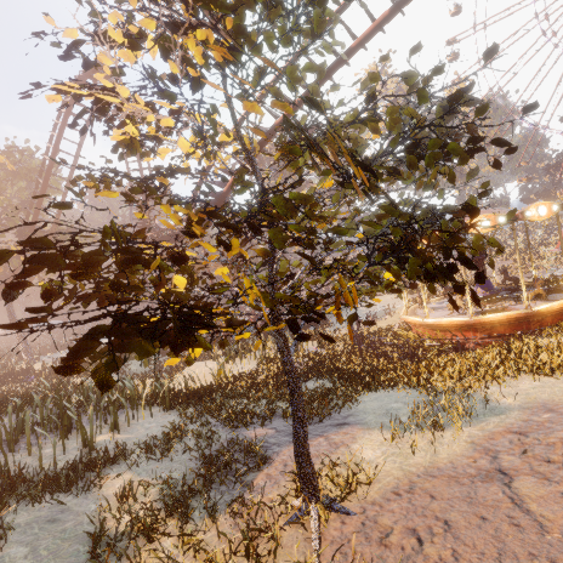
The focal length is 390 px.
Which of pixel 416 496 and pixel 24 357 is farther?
pixel 24 357

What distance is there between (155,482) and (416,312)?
15.1 metres

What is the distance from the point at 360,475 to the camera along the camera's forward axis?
615 centimetres

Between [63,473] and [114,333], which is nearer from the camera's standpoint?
[114,333]

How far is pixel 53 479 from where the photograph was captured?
284 inches

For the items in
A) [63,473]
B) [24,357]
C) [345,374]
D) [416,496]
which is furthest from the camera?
[24,357]

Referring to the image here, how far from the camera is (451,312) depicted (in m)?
16.5

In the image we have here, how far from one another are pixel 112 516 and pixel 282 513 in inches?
111

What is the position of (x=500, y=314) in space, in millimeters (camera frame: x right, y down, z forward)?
(8273, 1294, 14338)

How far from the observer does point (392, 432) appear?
23.9ft

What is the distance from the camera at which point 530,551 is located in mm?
4002

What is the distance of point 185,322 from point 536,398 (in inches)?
291

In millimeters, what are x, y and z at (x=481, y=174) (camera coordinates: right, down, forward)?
(40405, -21424, 78222)

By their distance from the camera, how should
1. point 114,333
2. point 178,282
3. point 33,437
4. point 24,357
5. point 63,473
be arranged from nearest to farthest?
point 114,333 → point 178,282 → point 63,473 → point 33,437 → point 24,357

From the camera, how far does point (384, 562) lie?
3970 millimetres

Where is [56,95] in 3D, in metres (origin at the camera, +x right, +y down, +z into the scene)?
(-2.42, -2.00, 4.37)

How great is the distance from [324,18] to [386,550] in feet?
19.4

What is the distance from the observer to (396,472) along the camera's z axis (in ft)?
19.7

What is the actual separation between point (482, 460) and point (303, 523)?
293cm

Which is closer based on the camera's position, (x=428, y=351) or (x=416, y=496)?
(x=416, y=496)

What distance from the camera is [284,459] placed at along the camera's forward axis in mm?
7183

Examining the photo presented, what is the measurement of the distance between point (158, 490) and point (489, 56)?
7820 mm

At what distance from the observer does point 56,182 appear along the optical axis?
34.7 meters
